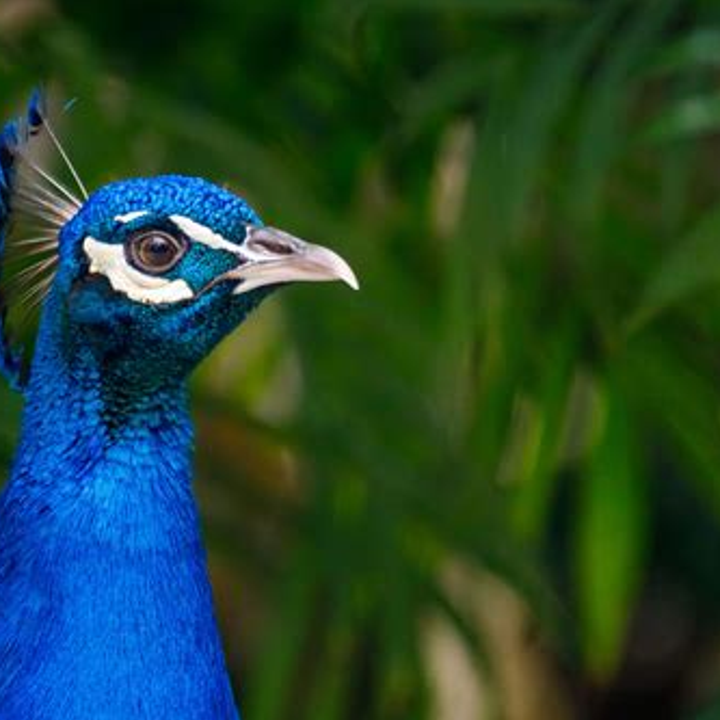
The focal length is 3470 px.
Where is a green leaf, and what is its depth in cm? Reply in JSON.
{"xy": [610, 539], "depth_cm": 216.1}
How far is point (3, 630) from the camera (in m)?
1.54
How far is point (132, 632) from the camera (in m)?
1.53
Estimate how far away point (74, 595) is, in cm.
153.2
